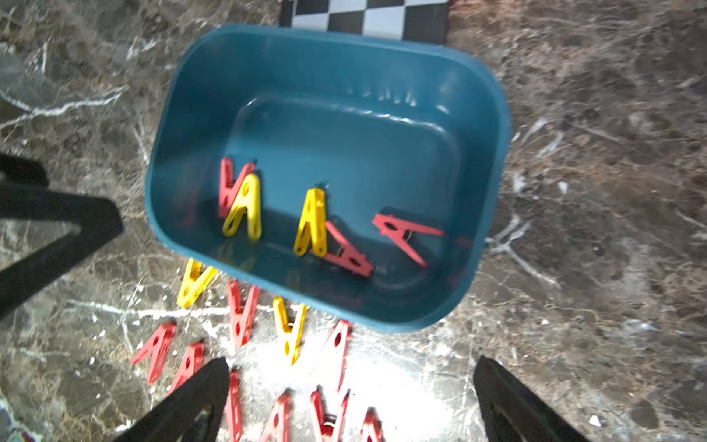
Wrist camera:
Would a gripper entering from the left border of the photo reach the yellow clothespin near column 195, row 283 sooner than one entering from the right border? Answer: Yes.
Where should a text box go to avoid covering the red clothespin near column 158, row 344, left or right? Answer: Right.
